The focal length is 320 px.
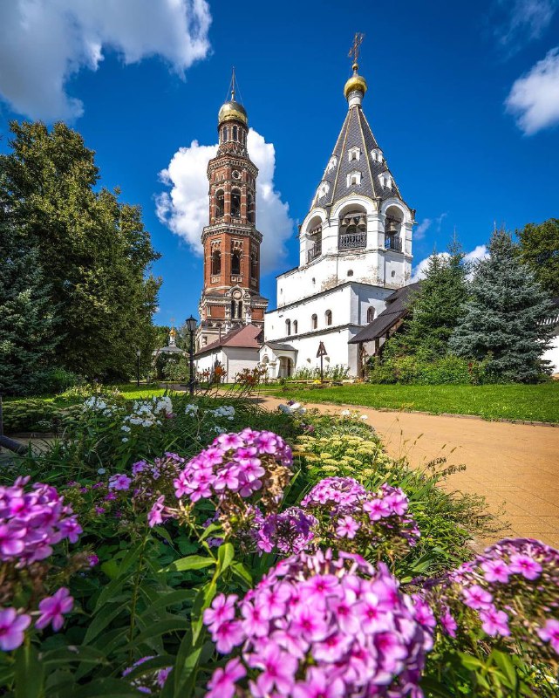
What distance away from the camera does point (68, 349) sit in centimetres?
1506

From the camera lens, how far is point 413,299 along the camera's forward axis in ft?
71.1

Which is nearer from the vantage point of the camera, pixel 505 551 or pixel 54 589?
pixel 505 551

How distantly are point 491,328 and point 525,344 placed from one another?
1672 millimetres

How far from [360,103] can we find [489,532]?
4349cm

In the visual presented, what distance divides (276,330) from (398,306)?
1420 cm

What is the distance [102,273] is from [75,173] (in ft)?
18.8

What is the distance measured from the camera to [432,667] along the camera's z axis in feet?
3.36

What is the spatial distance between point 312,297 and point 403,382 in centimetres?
1442

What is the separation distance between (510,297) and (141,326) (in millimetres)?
20545

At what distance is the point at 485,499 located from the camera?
11.2 ft

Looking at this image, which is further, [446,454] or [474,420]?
[474,420]

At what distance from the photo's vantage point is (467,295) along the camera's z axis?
64.4 feet

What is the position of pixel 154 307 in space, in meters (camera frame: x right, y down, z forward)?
(-8.70, -2.89, 22.28)

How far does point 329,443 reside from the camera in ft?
14.1

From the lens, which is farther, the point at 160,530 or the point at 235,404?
the point at 235,404

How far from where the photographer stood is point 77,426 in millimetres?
4160

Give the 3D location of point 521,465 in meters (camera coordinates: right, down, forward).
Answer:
(3.51, 1.69, 4.63)

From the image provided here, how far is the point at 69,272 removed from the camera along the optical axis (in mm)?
14688

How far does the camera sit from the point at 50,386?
11812 millimetres

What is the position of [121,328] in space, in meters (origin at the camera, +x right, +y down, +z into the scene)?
(-7.69, -1.00, 15.57)

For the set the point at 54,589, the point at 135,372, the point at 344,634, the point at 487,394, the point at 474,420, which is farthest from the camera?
the point at 135,372

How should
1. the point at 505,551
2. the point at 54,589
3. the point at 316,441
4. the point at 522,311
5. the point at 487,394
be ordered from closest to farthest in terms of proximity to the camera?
the point at 505,551
the point at 54,589
the point at 316,441
the point at 487,394
the point at 522,311
